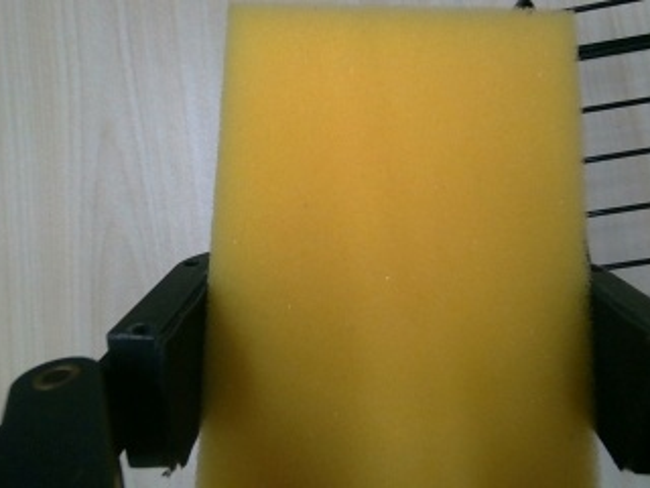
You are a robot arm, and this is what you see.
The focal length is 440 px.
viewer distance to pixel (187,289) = 74 mm
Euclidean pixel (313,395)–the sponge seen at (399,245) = 26 mm
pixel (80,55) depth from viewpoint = 202 mm
